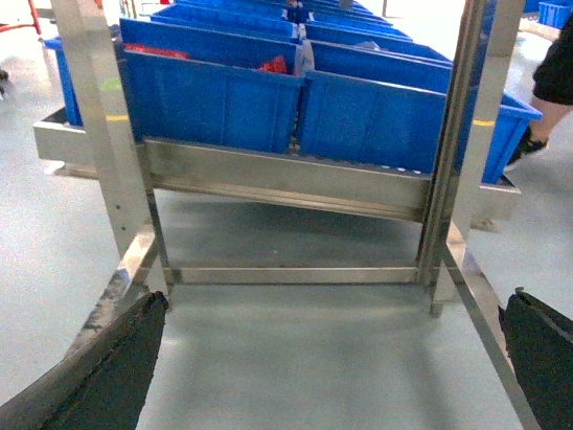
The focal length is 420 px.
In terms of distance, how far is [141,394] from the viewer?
0.09 meters

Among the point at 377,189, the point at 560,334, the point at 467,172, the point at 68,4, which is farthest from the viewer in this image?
the point at 377,189

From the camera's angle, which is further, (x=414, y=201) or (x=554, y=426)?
(x=414, y=201)

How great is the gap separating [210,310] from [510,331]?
33.61 inches

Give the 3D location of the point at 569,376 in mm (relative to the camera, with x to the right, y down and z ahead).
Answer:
(53, 30, 77)

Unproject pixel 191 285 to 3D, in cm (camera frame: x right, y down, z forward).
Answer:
(-21.9, 16.2, 97.3)

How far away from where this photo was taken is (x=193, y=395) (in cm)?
72.5

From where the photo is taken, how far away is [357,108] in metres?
0.82

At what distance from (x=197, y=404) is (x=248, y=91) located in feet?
1.87

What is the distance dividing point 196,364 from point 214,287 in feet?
0.71

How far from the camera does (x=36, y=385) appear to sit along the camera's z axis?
71 mm

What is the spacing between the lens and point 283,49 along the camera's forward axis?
1.02 meters

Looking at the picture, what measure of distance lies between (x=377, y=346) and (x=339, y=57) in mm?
710

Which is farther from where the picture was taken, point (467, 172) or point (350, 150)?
point (350, 150)

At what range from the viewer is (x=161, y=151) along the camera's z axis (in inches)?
31.90

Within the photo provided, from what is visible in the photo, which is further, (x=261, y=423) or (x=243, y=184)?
(x=243, y=184)

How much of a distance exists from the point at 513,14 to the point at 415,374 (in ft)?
2.00

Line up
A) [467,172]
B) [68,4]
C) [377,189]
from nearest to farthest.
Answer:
[68,4]
[467,172]
[377,189]

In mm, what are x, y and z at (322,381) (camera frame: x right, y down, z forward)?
(64, 298, 751)

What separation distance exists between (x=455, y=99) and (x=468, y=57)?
0.238 ft

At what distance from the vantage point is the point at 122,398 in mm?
84

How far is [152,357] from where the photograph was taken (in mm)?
97

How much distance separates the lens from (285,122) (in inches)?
32.98
